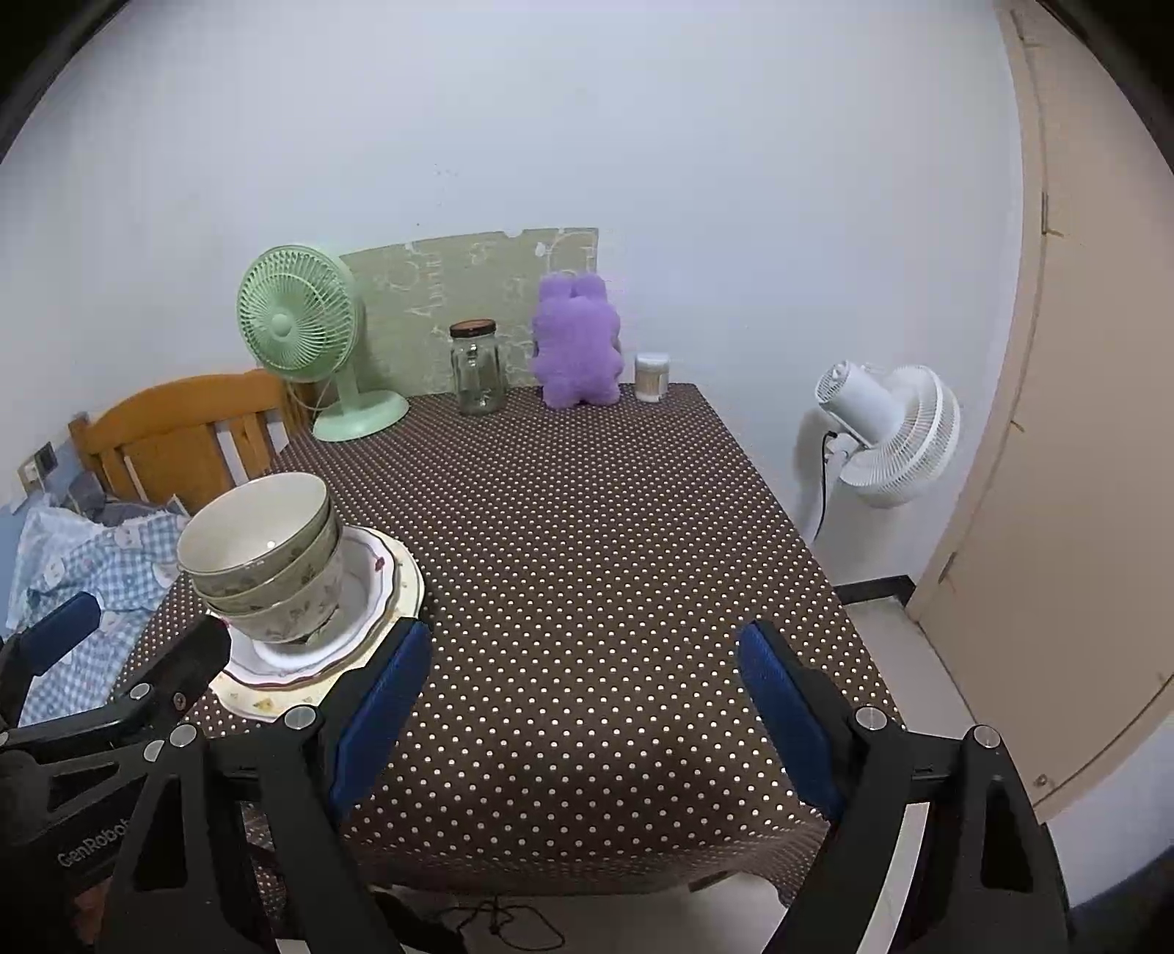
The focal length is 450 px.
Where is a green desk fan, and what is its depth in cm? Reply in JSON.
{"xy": [299, 306], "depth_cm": 47.0}
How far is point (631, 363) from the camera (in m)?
0.776
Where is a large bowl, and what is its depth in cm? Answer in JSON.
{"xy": [263, 525], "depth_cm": 28.7}
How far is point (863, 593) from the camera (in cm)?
120.7
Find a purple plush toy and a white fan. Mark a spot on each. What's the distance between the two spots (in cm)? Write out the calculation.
Purple plush toy: pixel (577, 365), depth ≈ 65.3 cm
White fan: pixel (899, 419), depth ≈ 62.9 cm
Gap in the image plane ≈ 55.5 cm
Depth gap = 65.3 - 62.9 = 2.4 cm
Straight-line distance = √(gap in the image plane² + depth gap²) = √(55.5² + 2.4²) = 55.6 cm
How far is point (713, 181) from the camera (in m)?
0.590
